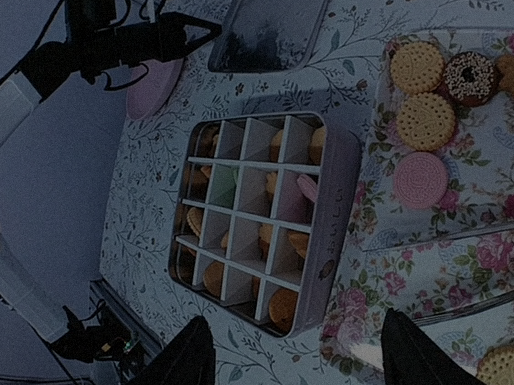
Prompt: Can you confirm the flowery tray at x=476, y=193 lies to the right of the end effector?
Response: yes

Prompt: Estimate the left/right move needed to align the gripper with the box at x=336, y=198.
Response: right 32 mm

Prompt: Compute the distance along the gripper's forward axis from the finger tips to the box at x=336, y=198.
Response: 145 mm

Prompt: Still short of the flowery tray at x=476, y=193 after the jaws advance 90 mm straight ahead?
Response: yes

